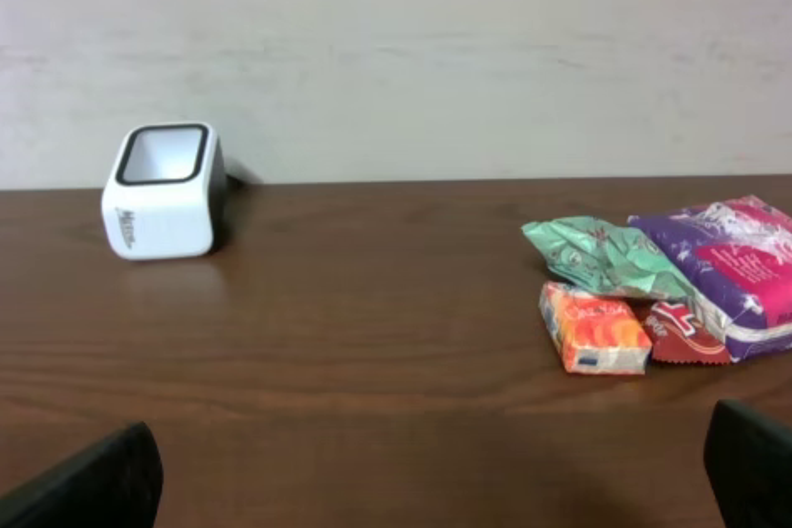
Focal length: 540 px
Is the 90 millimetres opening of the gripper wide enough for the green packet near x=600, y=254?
yes
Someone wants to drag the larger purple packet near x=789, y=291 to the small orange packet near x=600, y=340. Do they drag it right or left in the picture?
left
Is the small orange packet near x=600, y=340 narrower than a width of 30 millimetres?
no
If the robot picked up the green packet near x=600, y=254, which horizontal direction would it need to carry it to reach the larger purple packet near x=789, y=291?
right
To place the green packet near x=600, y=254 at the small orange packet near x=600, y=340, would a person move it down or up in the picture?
down
